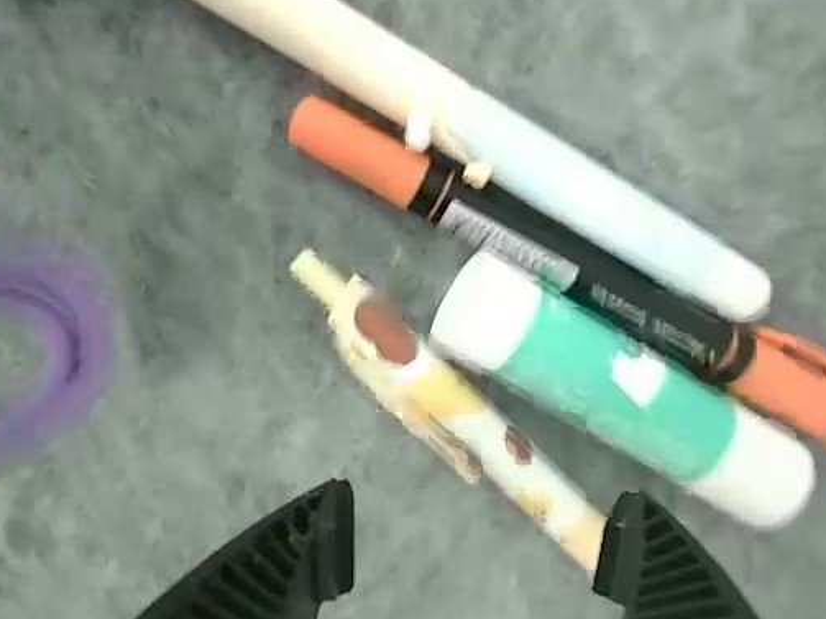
I need the width of the fat round teal-and-white tube at <616, 388>.
Answer: 2.0 cm
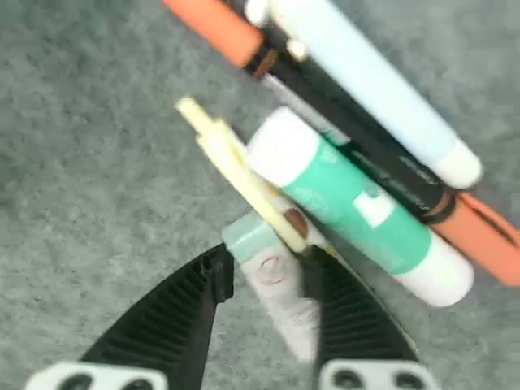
I need the width of the stationery at <349, 199>.
Answer: 1.7 cm
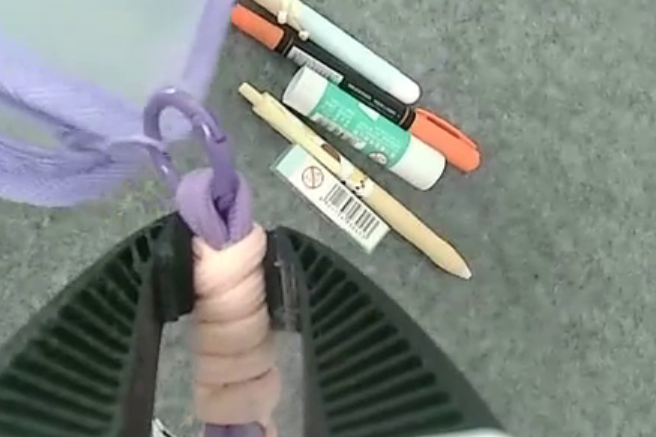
I need the width of the glue stick at <364, 131>.
Answer: 1.9 cm
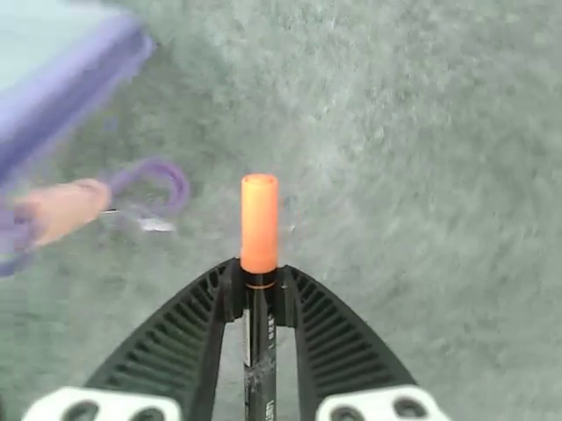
I need the width of the orange-capped pen at <259, 220>.
Answer: 1.2 cm
